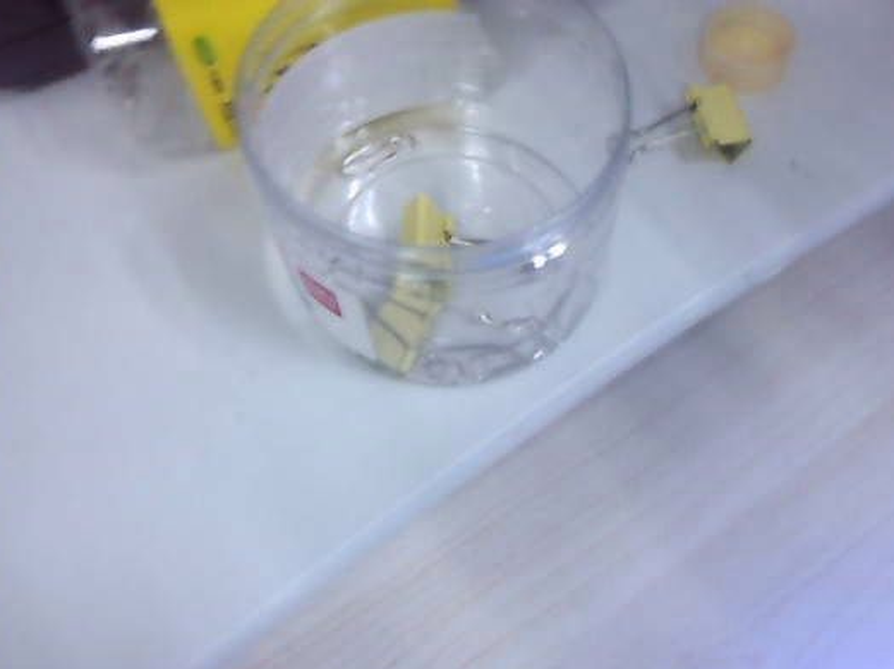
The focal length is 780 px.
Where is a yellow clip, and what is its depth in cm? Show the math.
Pixel: (723, 127)
Opposite edges: (705, 86), (735, 159)
Apparent span = √((735 - 705)² + (159 - 86)²) = 79 px
Real span ≈ 2.7 cm
Distance = focal length · real span / apparent span = 780 · 2.7 / 79 = 26.7 cm
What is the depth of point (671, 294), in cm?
25.2
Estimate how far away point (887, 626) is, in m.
0.273
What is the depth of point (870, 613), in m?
0.275
